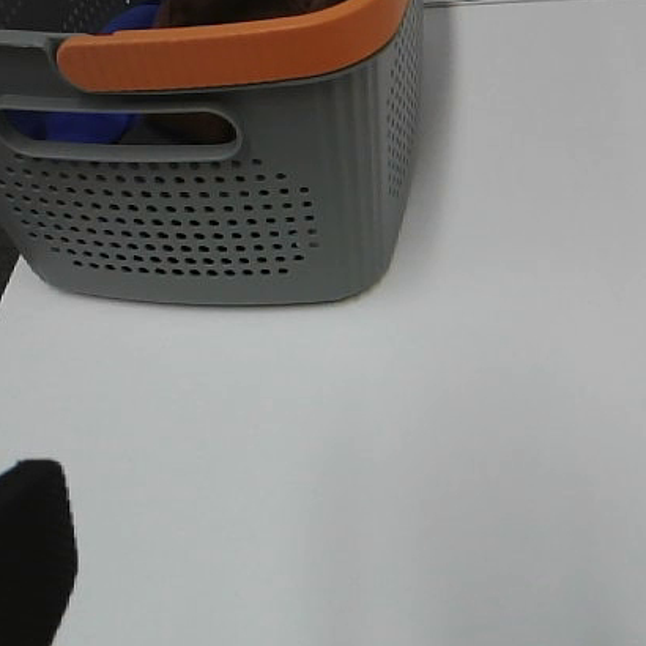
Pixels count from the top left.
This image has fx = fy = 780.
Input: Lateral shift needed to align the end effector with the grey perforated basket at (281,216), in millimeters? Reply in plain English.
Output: Measured sideways from the fingers, the position of the grey perforated basket at (281,216) is 43 mm left.
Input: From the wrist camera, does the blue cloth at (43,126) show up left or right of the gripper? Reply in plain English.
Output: In this image, the blue cloth at (43,126) sits on the gripper's left.
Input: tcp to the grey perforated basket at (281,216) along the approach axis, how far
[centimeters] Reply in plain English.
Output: Along where the gripper points, the separation between its tips and the grey perforated basket at (281,216) is 30.2 cm.
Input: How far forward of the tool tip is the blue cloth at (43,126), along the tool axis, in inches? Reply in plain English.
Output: In the pointing direction, the distance still to close between the jaws and the blue cloth at (43,126) is 15.3 in.
